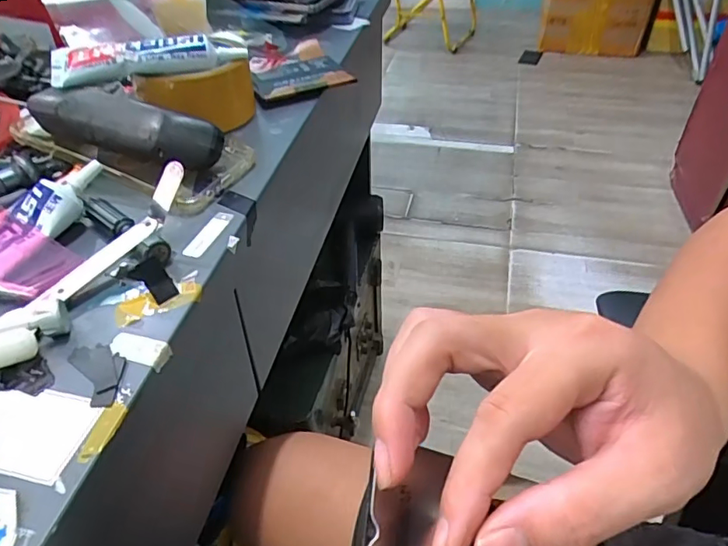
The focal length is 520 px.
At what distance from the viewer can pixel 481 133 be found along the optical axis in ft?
6.827

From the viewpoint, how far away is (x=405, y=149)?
2.012m

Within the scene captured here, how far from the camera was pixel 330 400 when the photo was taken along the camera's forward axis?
0.871 meters

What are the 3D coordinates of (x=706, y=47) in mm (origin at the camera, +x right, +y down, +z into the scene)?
(1341, -881, 2044)

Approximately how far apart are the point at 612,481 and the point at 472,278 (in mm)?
1209

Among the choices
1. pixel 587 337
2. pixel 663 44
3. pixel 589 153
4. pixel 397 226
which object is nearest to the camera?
pixel 587 337

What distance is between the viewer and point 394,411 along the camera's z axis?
0.615ft

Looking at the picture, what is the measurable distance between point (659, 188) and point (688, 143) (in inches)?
6.81

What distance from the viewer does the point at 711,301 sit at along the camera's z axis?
0.965 feet

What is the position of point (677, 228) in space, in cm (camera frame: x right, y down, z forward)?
(90.3, -12.9, 150.2)

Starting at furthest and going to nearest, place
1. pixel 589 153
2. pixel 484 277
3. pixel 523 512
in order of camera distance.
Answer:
pixel 589 153
pixel 484 277
pixel 523 512

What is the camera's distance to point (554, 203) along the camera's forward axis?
5.238ft

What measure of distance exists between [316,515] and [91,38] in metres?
0.458

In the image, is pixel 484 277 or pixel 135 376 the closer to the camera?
pixel 135 376

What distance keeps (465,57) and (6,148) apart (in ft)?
8.692

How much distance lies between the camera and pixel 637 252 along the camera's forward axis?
1.417 m

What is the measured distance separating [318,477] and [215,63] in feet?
1.139

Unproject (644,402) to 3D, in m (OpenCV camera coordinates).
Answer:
(0.103, 0.047, 0.191)

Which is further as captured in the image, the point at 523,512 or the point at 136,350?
the point at 136,350

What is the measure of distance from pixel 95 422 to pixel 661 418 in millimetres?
233

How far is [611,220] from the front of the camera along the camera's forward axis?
1525mm

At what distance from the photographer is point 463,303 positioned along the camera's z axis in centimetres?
131.1

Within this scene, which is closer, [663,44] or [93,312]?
[93,312]
